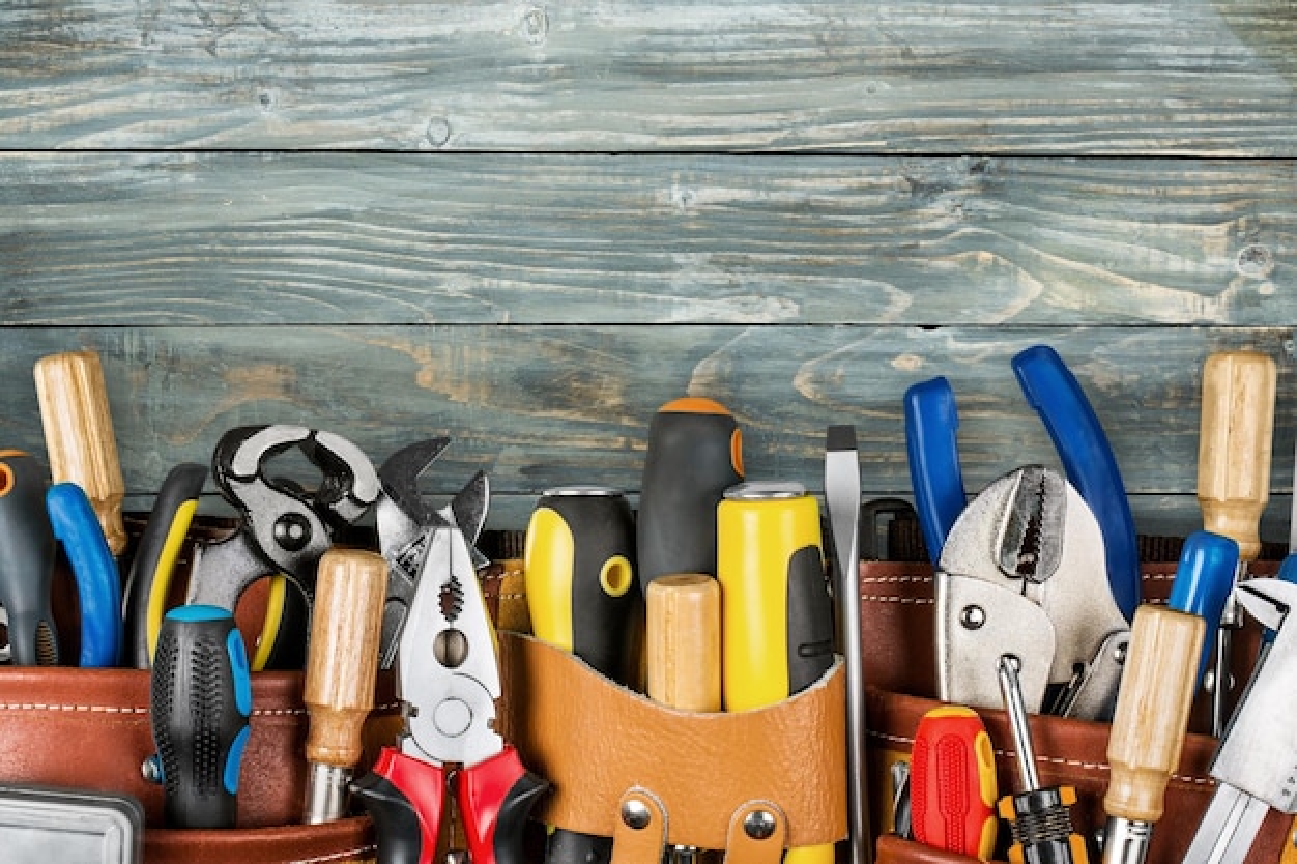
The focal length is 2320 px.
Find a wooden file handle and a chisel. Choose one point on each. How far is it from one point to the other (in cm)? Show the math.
Wooden file handle: pixel (342, 653), depth ≈ 106.0 cm
Chisel: pixel (1235, 479), depth ≈ 114.3 cm
Offset in the image plane ≈ 43.5 cm
Depth offset = 114.3 - 106.0 = 8.3 cm
Straight-line distance = √(offset in the image plane² + depth offset²) = √(43.5² + 8.3²) = 44.3 cm
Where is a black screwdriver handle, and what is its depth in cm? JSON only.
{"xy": [199, 715], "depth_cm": 103.9}
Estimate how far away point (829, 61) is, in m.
1.270
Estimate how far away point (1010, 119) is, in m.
1.275
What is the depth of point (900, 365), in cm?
128.4
